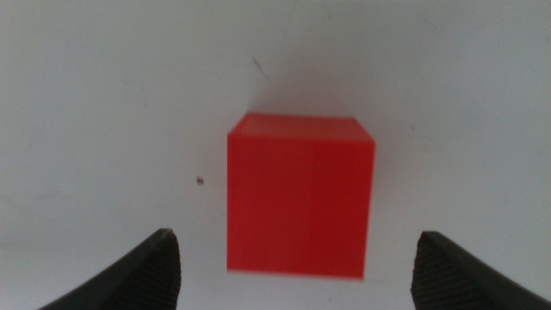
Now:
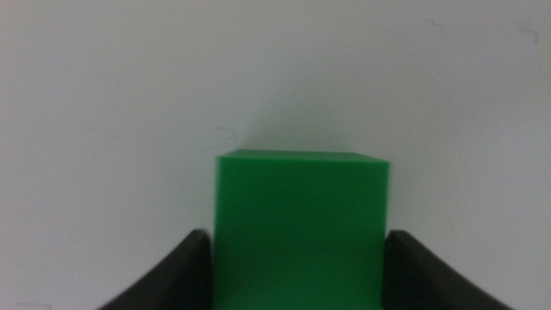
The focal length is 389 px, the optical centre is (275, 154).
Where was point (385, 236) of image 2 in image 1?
on the gripper
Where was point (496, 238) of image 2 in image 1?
out of view
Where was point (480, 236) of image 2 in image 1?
out of view
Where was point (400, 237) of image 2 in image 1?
on the gripper
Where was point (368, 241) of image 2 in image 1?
moved
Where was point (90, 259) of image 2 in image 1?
out of view
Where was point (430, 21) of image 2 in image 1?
out of view
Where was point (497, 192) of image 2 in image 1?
out of view
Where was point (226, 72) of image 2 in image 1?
out of view
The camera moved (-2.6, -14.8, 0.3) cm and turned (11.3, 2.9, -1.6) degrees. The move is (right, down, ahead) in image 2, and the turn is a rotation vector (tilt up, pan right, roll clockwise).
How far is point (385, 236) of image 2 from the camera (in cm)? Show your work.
Match in image 1: it moves with the camera, so can't triangulate
Estimated depth ≈ 11.7 cm
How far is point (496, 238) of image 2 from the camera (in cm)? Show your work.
Match in image 1: out of view, so can't triangulate
Estimated depth ≈ 17.1 cm
